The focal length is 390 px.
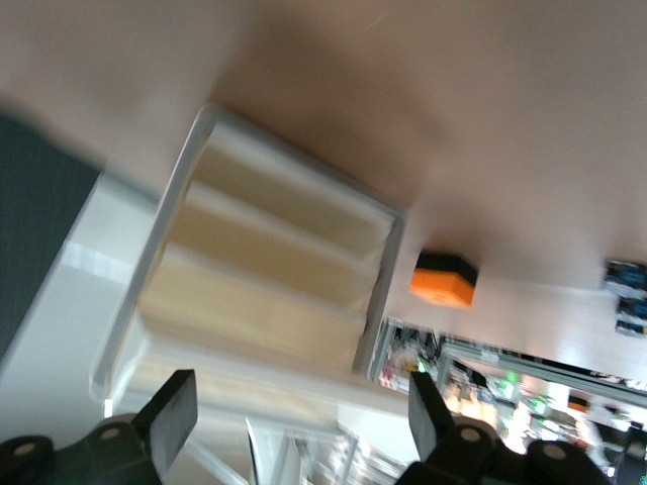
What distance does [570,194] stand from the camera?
1.152ft

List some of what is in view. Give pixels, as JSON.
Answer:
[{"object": "cabinet", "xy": [274, 263]}]

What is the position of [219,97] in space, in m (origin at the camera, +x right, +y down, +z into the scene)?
(-0.102, -0.143, 0.373)

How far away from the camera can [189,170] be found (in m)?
0.398

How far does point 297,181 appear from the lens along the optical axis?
1.499 feet

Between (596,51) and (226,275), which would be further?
(226,275)

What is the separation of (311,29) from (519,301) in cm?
62.8

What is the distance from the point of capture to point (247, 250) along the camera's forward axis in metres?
0.443

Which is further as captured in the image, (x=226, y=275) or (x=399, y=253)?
(x=399, y=253)

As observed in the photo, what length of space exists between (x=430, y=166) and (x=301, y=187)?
154mm

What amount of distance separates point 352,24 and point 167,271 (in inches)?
10.98

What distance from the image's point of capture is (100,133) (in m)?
0.543

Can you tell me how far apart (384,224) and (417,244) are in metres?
0.104

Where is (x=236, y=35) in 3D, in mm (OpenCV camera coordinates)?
(-67, -156, 288)

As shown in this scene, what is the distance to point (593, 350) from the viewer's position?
903 mm

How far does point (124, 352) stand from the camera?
34.0 centimetres

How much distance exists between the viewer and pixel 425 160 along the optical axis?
0.371 metres

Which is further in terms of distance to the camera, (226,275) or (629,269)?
(629,269)
